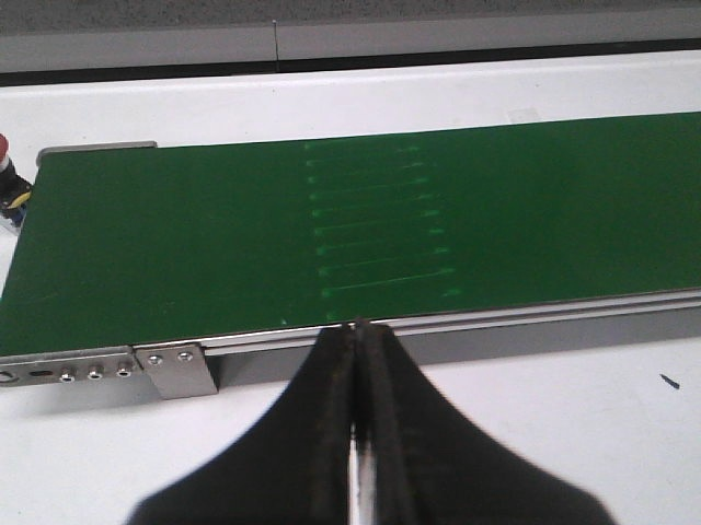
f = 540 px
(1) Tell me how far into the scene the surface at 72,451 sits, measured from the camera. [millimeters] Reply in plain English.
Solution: 317 mm or so.
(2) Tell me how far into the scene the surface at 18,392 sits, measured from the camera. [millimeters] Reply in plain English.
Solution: 337 mm or so.
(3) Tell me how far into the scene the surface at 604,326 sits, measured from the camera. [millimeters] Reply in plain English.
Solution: 379 mm or so.
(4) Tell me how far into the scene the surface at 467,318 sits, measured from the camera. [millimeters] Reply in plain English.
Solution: 306 mm or so.
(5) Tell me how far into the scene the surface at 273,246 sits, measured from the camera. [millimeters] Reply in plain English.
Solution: 326 mm or so.
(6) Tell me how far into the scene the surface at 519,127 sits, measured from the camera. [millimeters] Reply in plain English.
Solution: 394 mm or so.
